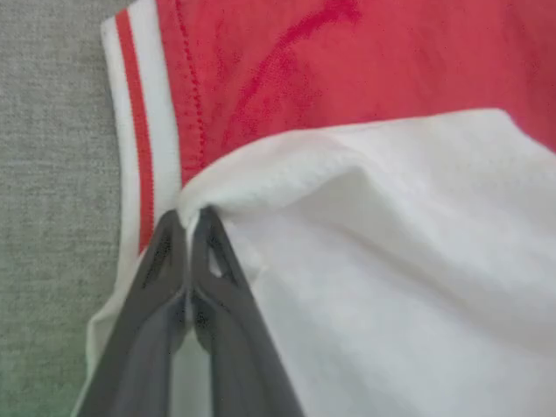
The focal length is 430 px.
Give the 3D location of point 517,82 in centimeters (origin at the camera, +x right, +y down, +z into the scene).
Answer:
(8.5, -4.6, 17.5)

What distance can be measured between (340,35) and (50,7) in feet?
0.318

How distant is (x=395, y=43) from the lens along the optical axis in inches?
6.42

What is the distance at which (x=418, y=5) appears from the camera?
172 millimetres

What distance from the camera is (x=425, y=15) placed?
0.172 m

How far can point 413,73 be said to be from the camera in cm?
16.1

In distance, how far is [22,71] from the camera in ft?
0.331

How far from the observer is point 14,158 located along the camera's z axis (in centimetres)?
9.0

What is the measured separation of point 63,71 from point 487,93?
145mm

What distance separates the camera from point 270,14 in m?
0.141

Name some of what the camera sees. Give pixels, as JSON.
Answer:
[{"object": "white sleeve", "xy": [446, 305]}]

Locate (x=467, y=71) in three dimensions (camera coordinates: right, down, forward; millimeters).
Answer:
(66, -50, 169)

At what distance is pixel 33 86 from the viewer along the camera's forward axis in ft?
0.330
